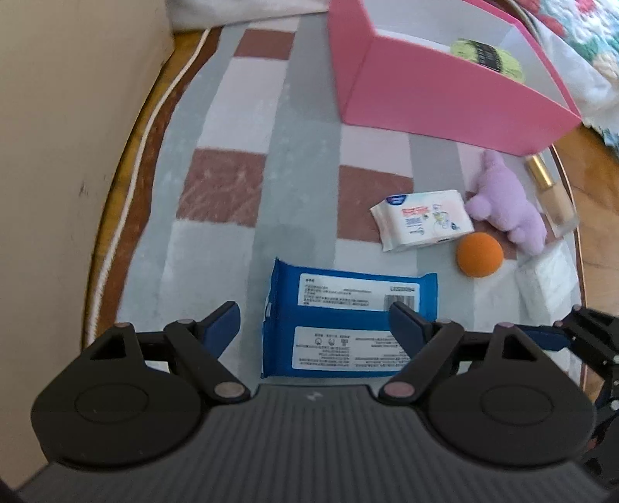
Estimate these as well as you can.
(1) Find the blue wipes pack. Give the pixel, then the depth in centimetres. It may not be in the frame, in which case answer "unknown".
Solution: (341,321), 18.9 cm
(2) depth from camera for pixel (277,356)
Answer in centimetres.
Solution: Approximately 17.8 cm.
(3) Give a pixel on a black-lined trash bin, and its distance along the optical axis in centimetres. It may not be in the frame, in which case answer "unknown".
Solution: unknown
